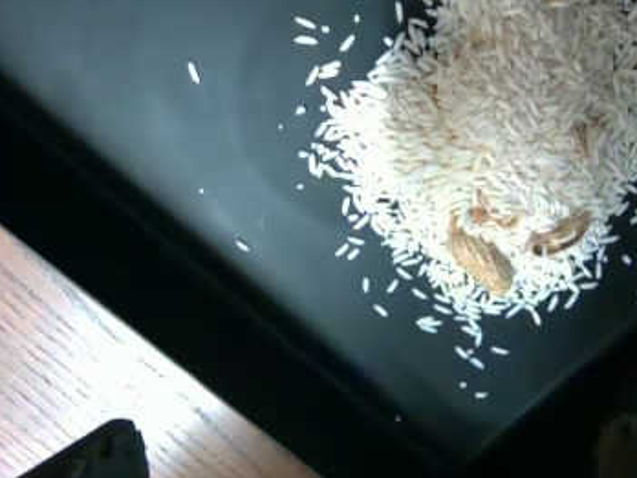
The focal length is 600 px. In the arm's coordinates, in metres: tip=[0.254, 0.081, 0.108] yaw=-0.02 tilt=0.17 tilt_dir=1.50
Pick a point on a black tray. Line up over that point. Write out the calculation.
Black tray: pixel (21, 81)
Spot straight below the gripper: (364, 241)
Error right in the image ≈ -0.113 m
Error up in the image ≈ 0.053 m
Image right, in the arm's axes = (cos(yaw), sin(yaw)) = (cos(-0.02), sin(-0.02)) = (1.000, -0.020)
Image up, in the arm's axes = (-sin(yaw), cos(yaw)) = (0.020, 1.000)
Move = error right × image right + error up × image up = -0.113 × (1.000, -0.020) + 0.053 × (0.020, 1.000) = (-0.112, 0.055) m
Target = tip + move = (0.254, 0.081) + (-0.112, 0.055) = (0.142, 0.136) m
Distance to move = √((-0.112)² + 0.055²) = 0.125 m
Lined up before the move (within 0.02 m)? 0.125 ≥ 0.02, so no
